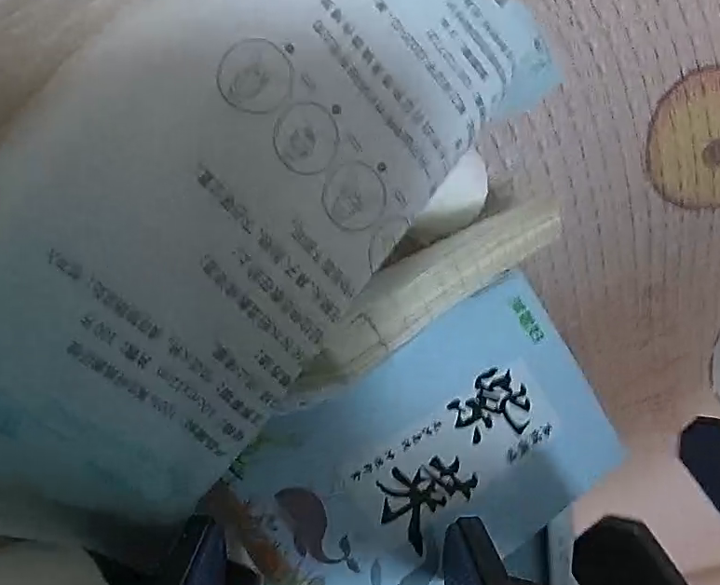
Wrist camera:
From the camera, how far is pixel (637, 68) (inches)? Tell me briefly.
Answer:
Pixel (637, 68) appears at a camera distance of 5.8 in.
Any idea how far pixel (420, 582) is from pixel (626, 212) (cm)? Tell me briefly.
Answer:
distance from pixel (420, 582) to pixel (626, 212) is roughly 13.7 cm
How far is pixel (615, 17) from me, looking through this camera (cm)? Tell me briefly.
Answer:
From the viewpoint of this photo, pixel (615, 17) is 13.7 cm away.
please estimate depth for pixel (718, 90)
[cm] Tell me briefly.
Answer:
The camera sees pixel (718, 90) at a depth of 14.5 cm.
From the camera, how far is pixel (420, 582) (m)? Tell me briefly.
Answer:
The range from the camera to pixel (420, 582) is 0.123 m.
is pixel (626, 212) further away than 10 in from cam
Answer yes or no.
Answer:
no
